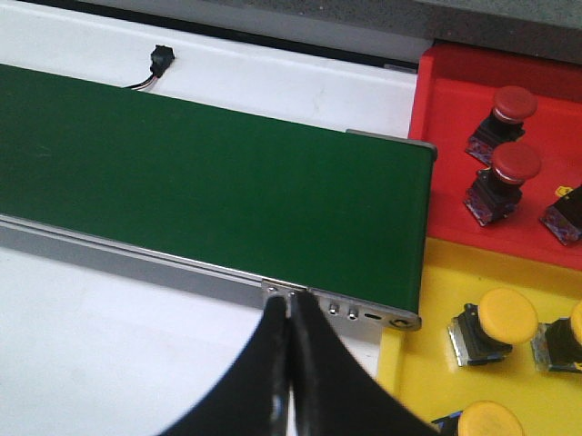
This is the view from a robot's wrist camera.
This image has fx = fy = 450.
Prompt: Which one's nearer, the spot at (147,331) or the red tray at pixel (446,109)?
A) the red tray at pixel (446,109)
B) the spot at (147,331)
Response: B

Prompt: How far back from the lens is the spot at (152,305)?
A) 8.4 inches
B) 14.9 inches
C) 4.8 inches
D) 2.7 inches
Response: B

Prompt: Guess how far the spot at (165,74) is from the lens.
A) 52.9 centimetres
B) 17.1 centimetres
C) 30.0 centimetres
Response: A

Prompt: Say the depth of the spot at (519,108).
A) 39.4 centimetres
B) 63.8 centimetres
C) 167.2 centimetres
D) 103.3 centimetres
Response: A

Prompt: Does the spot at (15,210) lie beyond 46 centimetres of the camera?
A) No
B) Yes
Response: A

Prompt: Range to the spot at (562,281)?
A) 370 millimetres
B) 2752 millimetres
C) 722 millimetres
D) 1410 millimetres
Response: A

